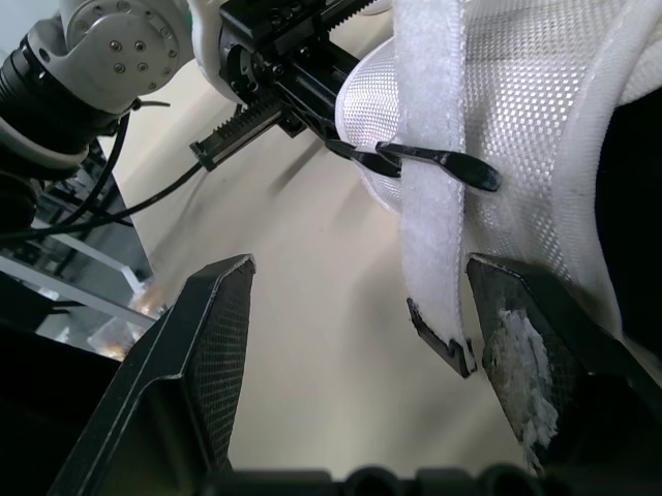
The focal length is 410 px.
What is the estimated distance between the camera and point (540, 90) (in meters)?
0.075

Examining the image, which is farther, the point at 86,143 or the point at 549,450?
the point at 86,143

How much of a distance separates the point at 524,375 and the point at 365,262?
102mm

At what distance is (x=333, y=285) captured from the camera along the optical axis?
0.571ft

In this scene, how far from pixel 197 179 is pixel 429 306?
256mm

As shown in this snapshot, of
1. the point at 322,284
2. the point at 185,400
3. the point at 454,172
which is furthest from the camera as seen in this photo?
the point at 322,284

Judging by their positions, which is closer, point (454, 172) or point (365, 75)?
point (454, 172)

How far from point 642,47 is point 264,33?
0.402 feet

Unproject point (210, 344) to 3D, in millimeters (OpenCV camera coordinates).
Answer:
(-21, 16, 68)

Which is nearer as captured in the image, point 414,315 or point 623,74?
point 623,74

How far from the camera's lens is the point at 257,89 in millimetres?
178

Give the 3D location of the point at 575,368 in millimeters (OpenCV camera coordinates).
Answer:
(36, 18, 60)

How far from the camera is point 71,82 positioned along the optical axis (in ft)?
0.652

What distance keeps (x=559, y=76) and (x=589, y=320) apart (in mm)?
44

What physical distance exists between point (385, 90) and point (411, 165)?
29 mm

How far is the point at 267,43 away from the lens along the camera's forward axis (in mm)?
153

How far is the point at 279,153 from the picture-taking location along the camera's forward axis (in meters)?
0.260

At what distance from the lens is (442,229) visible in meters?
0.091

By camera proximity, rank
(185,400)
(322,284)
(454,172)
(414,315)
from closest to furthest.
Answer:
1. (185,400)
2. (454,172)
3. (414,315)
4. (322,284)

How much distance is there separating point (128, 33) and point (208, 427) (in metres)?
0.198

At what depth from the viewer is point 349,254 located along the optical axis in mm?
179

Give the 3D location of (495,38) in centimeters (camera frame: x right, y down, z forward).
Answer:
(3.5, -4.6, 8.7)

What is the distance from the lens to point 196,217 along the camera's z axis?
28.2cm
